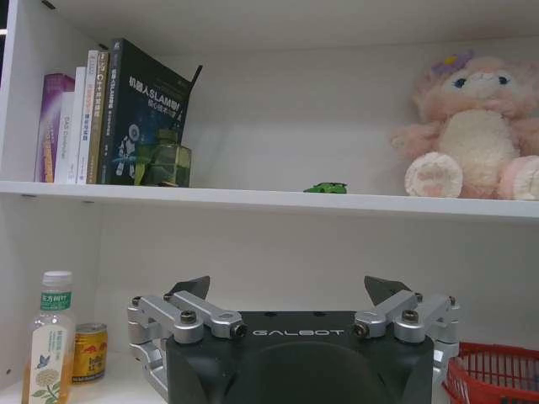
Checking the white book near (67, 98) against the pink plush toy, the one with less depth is the pink plush toy.
